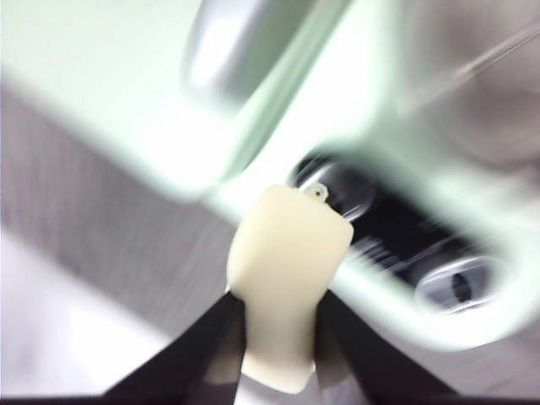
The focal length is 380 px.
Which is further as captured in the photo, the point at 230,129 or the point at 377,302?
the point at 377,302

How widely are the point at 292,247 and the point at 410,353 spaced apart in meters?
0.224

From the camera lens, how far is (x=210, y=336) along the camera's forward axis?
0.087m

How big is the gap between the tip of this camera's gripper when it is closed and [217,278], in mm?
184

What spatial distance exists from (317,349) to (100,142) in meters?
0.247

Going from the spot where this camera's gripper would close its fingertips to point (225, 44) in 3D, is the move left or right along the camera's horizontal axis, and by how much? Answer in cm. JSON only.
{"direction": "left", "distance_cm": 2.0}

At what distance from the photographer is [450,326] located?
220 millimetres

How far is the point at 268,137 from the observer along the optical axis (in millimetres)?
209

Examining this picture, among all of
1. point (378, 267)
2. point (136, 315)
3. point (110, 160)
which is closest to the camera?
point (378, 267)

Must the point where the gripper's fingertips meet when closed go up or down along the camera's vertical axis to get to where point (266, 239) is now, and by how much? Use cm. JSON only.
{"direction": "up", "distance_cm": 1.9}

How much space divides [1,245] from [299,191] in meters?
0.320

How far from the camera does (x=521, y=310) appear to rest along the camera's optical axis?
211 millimetres

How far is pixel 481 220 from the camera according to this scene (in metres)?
0.201

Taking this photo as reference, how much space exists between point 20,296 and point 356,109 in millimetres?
327

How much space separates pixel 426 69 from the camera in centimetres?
19.0

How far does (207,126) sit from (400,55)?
10.0cm

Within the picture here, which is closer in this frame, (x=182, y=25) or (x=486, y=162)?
(x=182, y=25)

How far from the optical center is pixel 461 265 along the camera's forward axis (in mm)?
192

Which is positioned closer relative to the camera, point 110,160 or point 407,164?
point 407,164

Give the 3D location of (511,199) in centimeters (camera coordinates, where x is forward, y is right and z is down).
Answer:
(19.5, 12.0, -0.1)

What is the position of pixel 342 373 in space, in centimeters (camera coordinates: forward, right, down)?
(8.2, 1.4, 3.7)

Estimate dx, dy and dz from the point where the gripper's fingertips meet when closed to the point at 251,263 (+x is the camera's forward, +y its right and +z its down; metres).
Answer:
(-0.014, -0.008, -0.012)

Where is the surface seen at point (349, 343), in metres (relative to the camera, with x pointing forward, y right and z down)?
(0.083, 0.016, 0.031)

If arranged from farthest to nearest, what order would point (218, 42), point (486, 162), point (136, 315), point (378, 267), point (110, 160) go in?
point (136, 315) > point (110, 160) > point (378, 267) > point (486, 162) > point (218, 42)

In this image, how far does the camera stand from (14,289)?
335 millimetres

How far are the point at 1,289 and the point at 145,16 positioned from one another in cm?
29.6

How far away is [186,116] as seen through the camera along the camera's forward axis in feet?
0.598
